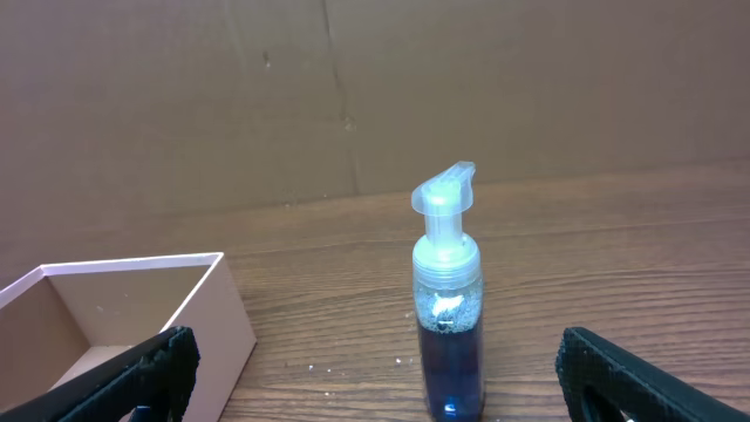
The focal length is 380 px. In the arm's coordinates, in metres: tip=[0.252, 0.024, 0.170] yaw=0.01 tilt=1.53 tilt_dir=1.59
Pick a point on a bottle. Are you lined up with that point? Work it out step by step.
Bottle: at (449, 283)
Spot straight below the gripper: below the picture
Offset right in the picture ≈ 0.034 m
Offset up in the picture ≈ 0.110 m
Picture right, in the arm's axes = (cos(yaw), sin(yaw)) = (cos(0.01), sin(0.01)) = (1.000, 0.010)
Picture up, in the arm's axes = (-sin(yaw), cos(yaw)) = (-0.010, 1.000)
Move = offset right · picture right + offset up · picture up = 0.034 · (1.000, 0.010) + 0.110 · (-0.010, 1.000) = (0.033, 0.110) m
New position = tip + move = (0.252, 0.024) + (0.033, 0.110) = (0.285, 0.134) m
Distance to move = √(0.033² + 0.110²) = 0.115 m
Lined up (within 0.02 m)? 0.115 ≥ 0.02, so no
